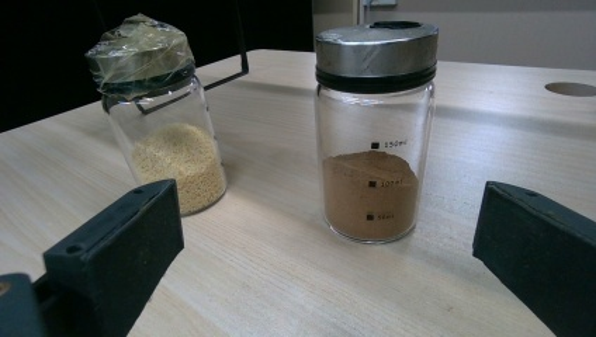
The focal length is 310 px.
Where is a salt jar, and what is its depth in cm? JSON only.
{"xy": [141, 59], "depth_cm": 15.6}
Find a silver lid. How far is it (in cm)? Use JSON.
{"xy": [385, 48], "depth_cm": 11.8}
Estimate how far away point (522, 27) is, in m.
1.256
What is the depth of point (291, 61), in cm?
54.9
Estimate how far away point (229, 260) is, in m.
0.173
